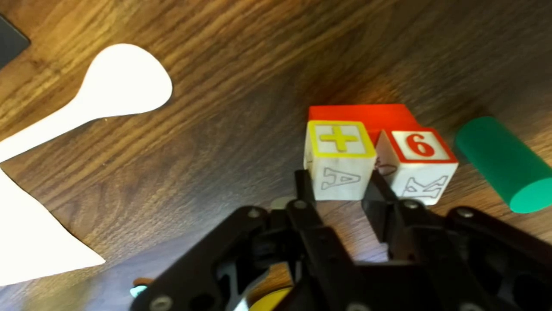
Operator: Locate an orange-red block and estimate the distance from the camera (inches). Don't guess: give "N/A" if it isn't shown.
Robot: x=366, y=112, 7 inches
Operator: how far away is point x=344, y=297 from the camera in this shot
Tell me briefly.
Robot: 3 inches from the camera.
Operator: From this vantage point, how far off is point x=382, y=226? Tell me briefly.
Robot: Close to 5 inches.
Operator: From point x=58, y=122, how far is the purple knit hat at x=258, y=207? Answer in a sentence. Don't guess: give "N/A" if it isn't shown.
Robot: N/A
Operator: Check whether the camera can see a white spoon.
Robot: Yes
